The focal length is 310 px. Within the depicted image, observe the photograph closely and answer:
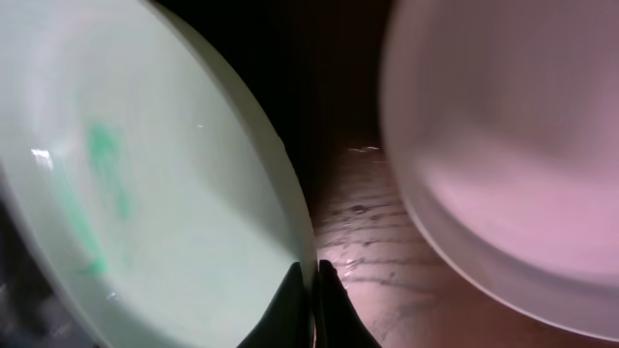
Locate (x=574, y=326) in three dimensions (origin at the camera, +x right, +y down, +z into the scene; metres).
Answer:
(0.111, 0.064, 0.129)

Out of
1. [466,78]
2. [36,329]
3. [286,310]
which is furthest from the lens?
[36,329]

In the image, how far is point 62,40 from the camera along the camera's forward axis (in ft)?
0.44

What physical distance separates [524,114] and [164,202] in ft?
0.52

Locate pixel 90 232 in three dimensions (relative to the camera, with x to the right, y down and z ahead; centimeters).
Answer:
(-11.5, 3.2, 16.6)

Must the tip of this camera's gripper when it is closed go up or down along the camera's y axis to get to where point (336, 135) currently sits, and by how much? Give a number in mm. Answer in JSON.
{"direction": "up", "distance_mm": 51}

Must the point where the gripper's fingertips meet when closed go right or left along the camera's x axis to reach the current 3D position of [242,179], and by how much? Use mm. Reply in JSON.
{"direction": "left", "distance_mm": 27}

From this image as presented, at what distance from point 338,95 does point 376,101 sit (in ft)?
0.05

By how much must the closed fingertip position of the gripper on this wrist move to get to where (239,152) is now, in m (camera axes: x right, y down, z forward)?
(-0.027, -0.043, 0.033)

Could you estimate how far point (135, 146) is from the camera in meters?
0.14

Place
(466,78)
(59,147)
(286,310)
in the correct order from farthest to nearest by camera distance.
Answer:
(59,147), (466,78), (286,310)

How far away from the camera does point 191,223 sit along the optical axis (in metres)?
0.14

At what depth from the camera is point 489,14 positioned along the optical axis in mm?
115

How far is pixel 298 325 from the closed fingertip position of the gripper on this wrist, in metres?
0.03

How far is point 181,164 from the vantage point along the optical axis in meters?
0.14

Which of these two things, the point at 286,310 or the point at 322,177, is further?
the point at 322,177

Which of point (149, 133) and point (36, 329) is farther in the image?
point (36, 329)

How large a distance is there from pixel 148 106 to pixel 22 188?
95 millimetres

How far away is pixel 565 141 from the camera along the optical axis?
0.12m

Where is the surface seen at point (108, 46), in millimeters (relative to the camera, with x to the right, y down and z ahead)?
(-84, -53, 131)

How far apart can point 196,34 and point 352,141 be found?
8.0 cm

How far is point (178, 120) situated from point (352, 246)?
9.7 centimetres

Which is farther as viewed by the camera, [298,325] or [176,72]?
[176,72]

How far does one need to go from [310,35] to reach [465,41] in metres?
0.06

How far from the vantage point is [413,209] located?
0.14m

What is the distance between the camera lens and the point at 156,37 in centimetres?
12.3

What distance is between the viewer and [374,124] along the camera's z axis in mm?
133
